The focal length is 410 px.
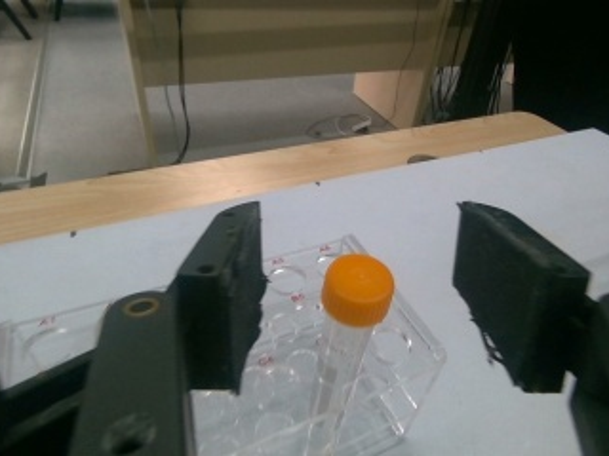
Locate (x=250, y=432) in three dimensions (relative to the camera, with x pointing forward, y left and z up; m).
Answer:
(0.141, 0.018, -0.070)

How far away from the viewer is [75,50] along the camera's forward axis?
2.575 m

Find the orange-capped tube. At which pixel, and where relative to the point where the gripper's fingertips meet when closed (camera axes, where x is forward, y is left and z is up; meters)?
(353, 318), offset (0.009, -0.001, -0.024)

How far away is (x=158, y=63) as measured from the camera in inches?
52.83

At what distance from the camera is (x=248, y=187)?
39.8 cm

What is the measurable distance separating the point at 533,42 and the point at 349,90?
1263 millimetres

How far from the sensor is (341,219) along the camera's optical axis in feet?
1.108

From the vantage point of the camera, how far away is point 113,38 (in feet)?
9.157

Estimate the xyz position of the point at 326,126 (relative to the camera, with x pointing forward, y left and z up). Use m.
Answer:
(2.018, -0.109, 0.497)

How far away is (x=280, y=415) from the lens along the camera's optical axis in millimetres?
144

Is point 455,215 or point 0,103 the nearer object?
point 455,215

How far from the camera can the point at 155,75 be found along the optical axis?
136.1 centimetres

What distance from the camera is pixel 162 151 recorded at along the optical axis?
1.707m

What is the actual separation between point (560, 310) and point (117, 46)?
312.7 cm

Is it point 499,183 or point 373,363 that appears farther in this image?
point 499,183

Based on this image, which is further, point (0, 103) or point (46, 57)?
point (46, 57)

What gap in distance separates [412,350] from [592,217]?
305 millimetres

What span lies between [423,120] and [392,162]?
5.049 feet
